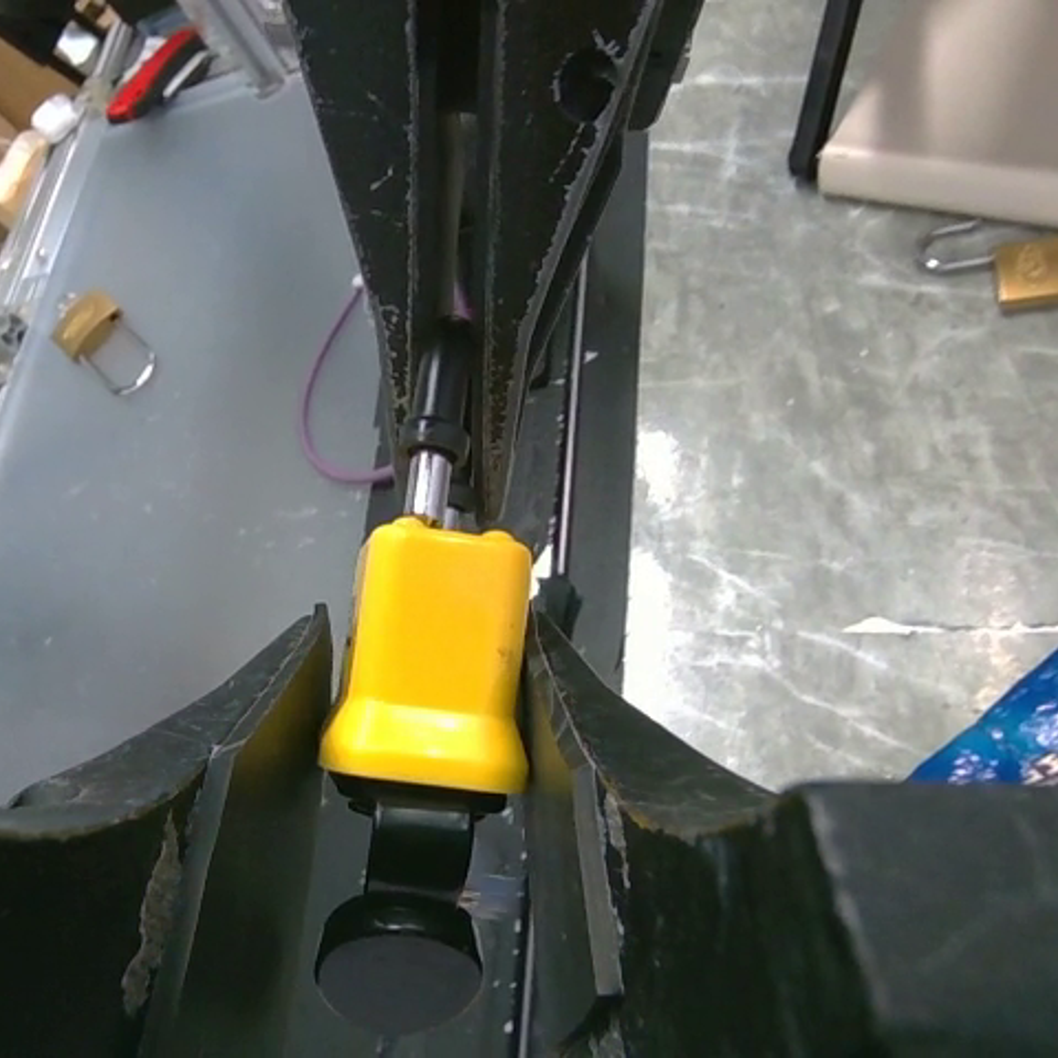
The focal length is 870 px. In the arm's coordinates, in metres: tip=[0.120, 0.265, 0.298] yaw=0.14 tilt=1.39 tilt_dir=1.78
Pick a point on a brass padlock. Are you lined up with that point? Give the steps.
Brass padlock: at (1041, 274)
Spot straight below the gripper: (689, 852)
Gap right in the picture ≈ 0.203 m
Gap up in the picture ≈ 0.250 m
Picture right, in the arm's axes = (cos(yaw), sin(yaw)) = (cos(0.14), sin(0.14)) = (0.990, 0.140)
Picture up, in the arm's axes = (-sin(yaw), cos(yaw)) = (-0.140, 0.990)
Move = gap right * picture right + gap up * picture up = 0.203 * (0.990, 0.140) + 0.250 * (-0.140, 0.990) = (0.166, 0.276) m
Target = tip + move = (0.120, 0.265) + (0.166, 0.276) = (0.286, 0.541) m
Distance to move = sqrt(0.166^2 + 0.276^2) = 0.322 m
Lined up (within 0.02 m)? 0.322 >= 0.02, so no
